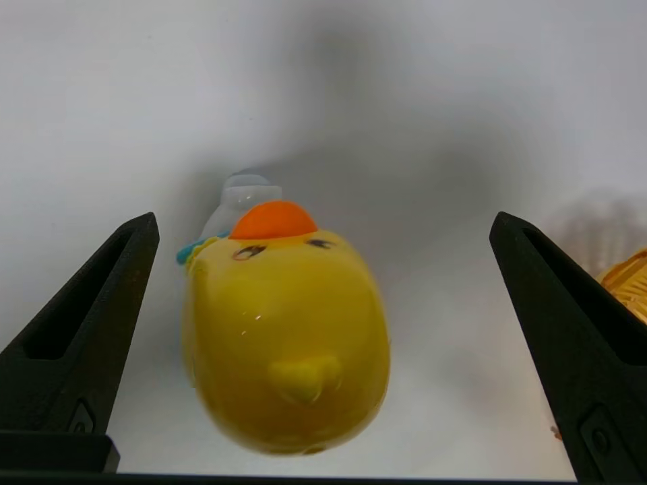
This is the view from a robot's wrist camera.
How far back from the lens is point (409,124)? Depth: 0.227 meters.
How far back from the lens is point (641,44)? Depth: 0.263 meters.
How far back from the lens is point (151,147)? Depth: 0.192 meters.
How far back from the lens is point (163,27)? Depth: 0.194 meters.
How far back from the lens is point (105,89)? Depth: 0.186 meters.
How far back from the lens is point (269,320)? Depth: 0.088 meters.
